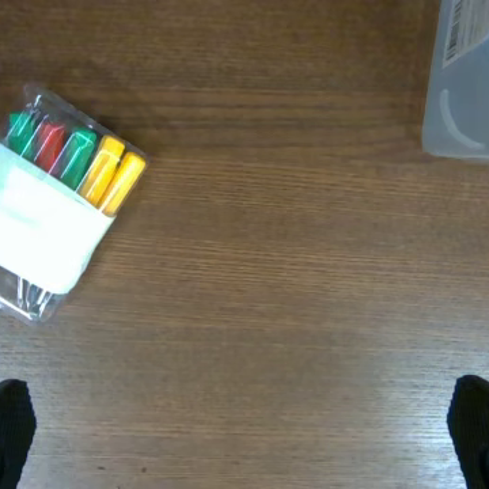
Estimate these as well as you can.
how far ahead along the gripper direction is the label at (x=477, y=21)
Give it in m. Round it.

0.15 m.

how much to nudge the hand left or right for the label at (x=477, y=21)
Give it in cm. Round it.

Right 10 cm.

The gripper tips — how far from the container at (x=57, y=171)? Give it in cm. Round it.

17 cm.

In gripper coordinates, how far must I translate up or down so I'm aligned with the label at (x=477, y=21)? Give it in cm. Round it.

Up 8 cm.

